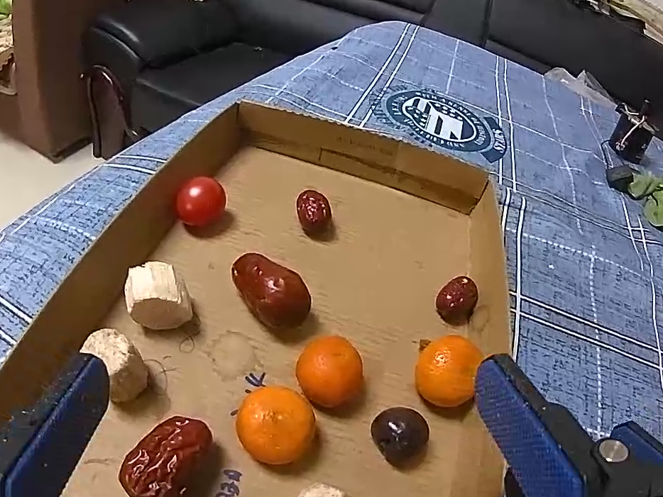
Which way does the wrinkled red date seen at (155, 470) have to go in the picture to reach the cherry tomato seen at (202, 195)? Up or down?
Up
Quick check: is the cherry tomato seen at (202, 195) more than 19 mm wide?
Yes
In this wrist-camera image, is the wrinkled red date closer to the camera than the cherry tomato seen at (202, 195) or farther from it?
Closer
